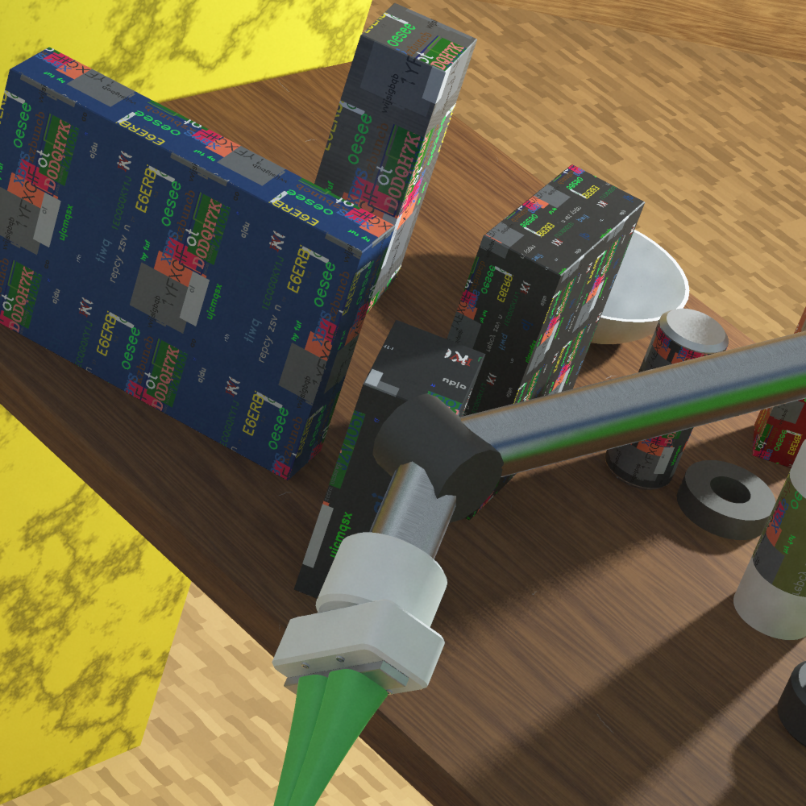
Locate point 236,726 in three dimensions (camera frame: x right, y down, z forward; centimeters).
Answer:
(-18.3, 35.6, 314.0)

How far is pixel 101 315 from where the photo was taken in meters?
2.01

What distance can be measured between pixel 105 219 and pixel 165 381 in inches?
4.87

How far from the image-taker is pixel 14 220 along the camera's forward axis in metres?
2.01

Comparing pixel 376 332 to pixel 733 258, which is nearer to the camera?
pixel 376 332

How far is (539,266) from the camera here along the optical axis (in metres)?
1.91

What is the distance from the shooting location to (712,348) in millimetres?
2050

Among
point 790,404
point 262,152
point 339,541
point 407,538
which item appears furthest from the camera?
point 262,152

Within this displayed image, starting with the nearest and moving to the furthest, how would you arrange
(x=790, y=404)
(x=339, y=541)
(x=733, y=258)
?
1. (x=339, y=541)
2. (x=790, y=404)
3. (x=733, y=258)

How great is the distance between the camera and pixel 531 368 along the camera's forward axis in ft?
6.45

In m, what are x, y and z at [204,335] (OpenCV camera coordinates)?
(-0.138, -0.047, 1.981)

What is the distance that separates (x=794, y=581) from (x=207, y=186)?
0.49m

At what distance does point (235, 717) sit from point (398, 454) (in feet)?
5.10

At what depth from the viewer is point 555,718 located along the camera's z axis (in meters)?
1.87

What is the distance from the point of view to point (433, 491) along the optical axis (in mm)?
1624

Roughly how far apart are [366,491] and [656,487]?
0.34 meters

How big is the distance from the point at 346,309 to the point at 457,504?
315mm

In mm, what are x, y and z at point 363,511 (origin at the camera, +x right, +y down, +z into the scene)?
(-25, 71, 1858)

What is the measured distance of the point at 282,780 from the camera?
61.63 inches

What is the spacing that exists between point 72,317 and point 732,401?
1.784 feet

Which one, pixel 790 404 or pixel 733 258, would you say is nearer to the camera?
pixel 790 404

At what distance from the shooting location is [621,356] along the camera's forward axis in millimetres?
2265
